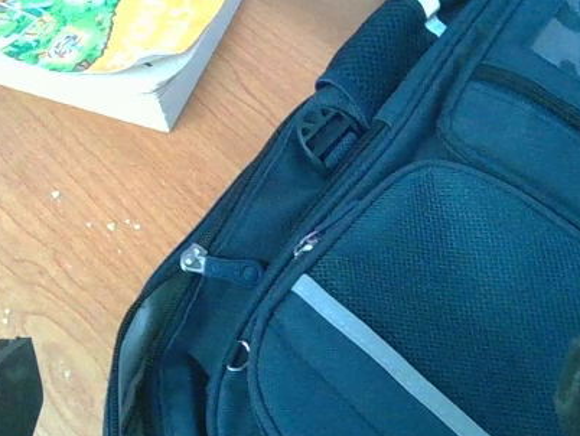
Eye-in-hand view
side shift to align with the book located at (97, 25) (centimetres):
left 13.4
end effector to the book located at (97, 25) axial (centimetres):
30.1
